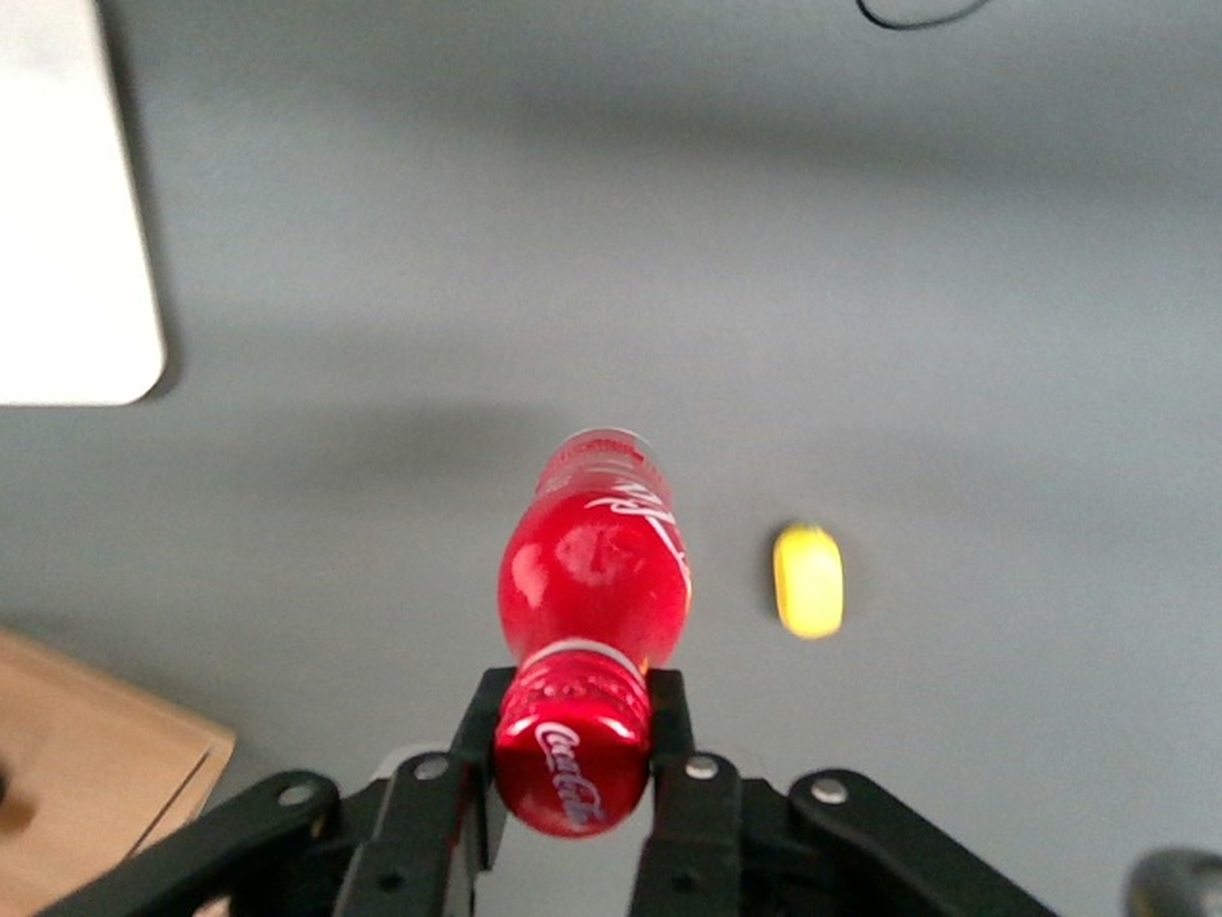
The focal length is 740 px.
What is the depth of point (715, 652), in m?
0.584
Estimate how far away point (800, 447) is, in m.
0.527
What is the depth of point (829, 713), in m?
0.607
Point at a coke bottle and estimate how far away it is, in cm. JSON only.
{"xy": [596, 583], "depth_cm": 15.7}
